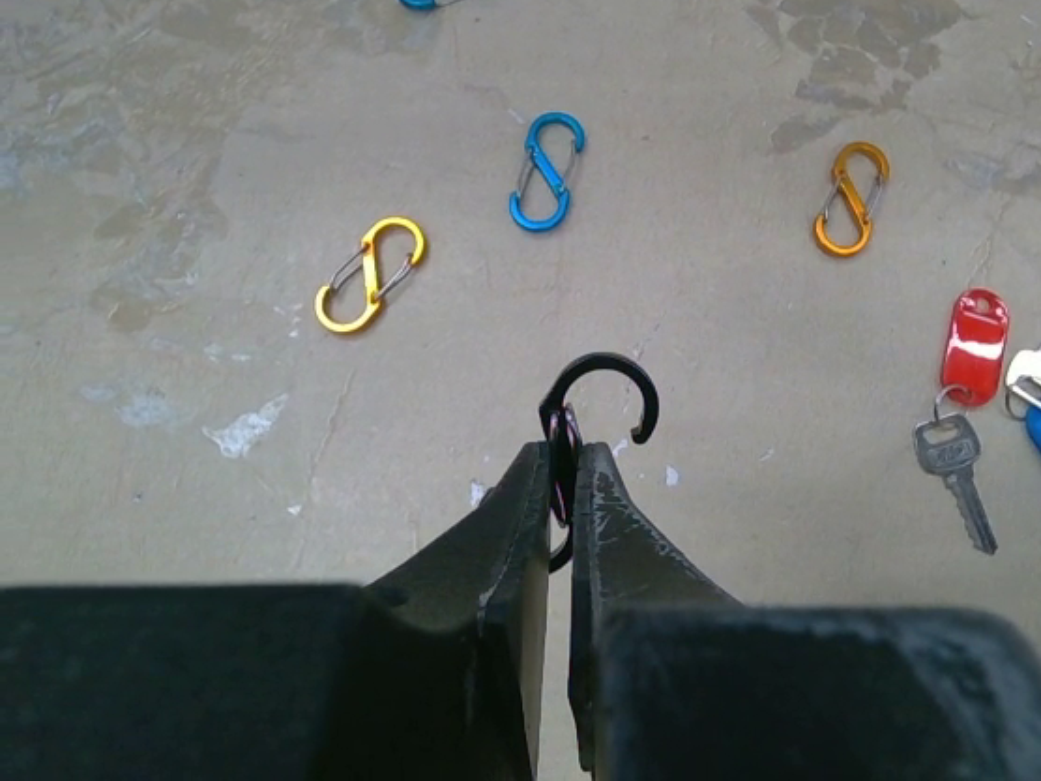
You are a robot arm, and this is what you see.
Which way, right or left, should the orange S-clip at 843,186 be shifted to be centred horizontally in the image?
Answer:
left
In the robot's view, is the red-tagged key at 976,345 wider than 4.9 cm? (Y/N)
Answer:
N
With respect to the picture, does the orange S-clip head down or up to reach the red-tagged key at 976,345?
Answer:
down
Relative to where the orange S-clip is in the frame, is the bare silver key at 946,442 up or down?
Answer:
down
